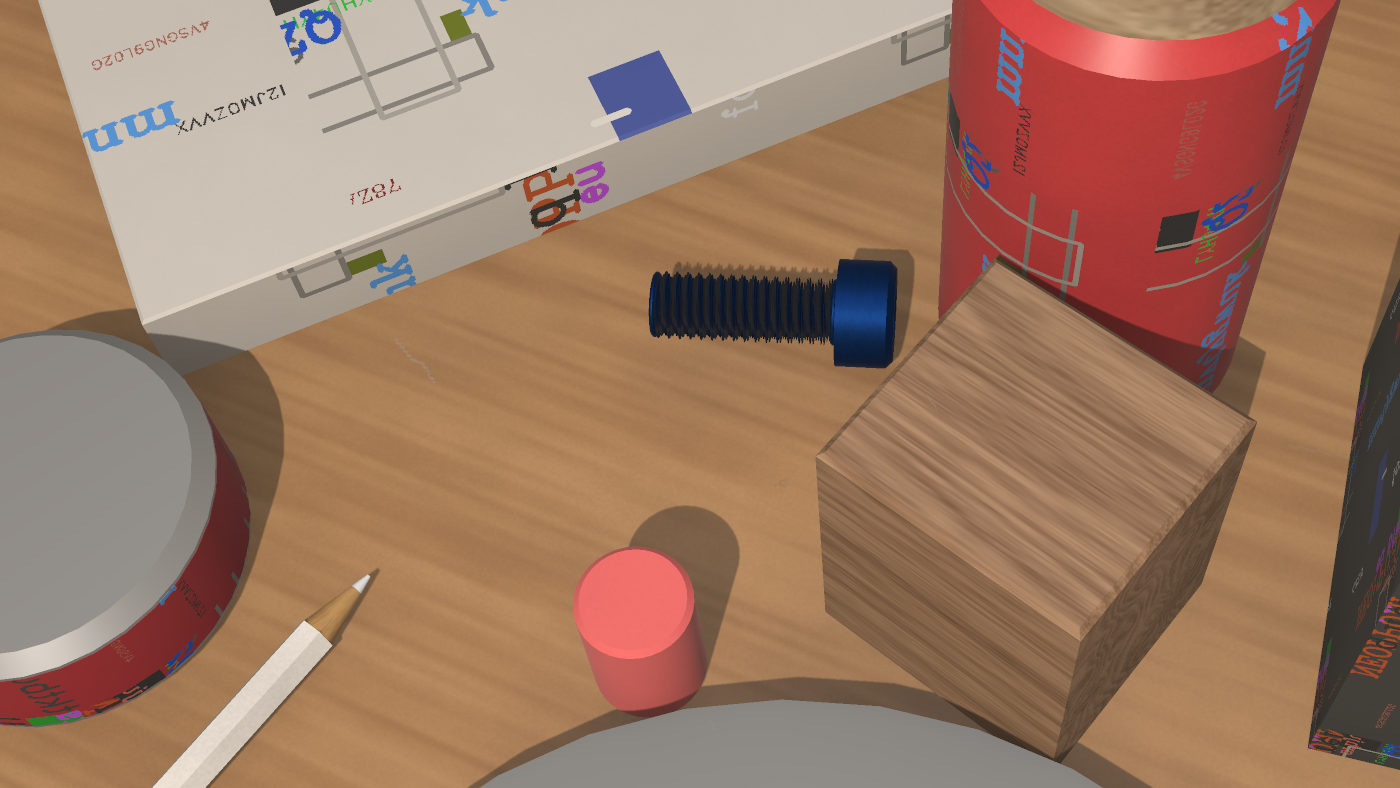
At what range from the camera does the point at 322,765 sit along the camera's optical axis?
0.41 meters

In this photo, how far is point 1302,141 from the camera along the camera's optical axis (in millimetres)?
475

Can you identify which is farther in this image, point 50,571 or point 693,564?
point 693,564

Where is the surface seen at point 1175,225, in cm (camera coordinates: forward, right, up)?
(35.9, 8.8, 3.1)

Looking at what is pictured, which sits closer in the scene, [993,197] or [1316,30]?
[1316,30]

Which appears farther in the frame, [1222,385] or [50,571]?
[1222,385]

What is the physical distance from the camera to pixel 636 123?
462 mm

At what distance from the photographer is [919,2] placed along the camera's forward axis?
0.47 m

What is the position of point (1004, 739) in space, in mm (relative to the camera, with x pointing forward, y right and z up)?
(401, 63, -72)

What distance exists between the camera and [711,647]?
0.42 m

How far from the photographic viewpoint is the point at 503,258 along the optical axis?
477 mm

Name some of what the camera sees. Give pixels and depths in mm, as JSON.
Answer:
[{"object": "cylinder", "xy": [641, 631], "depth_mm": 386}, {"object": "bolt", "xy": [786, 310], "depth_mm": 443}]

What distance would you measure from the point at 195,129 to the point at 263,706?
146 mm

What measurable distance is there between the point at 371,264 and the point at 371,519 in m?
0.06

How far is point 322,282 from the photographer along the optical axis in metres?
0.46

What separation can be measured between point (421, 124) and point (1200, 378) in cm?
19.2

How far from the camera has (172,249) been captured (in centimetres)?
45.4
